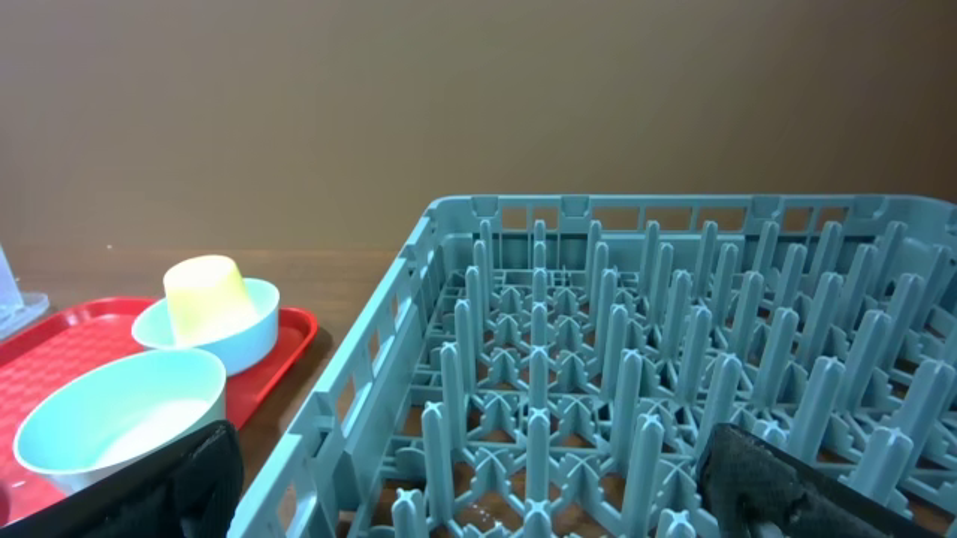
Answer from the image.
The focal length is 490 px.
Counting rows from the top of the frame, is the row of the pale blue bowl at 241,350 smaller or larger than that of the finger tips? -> Smaller
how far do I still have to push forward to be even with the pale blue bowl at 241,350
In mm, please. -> Approximately 260 millimeters
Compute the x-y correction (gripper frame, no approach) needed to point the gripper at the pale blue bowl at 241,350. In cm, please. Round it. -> 19 centimeters left; 16 centimeters down
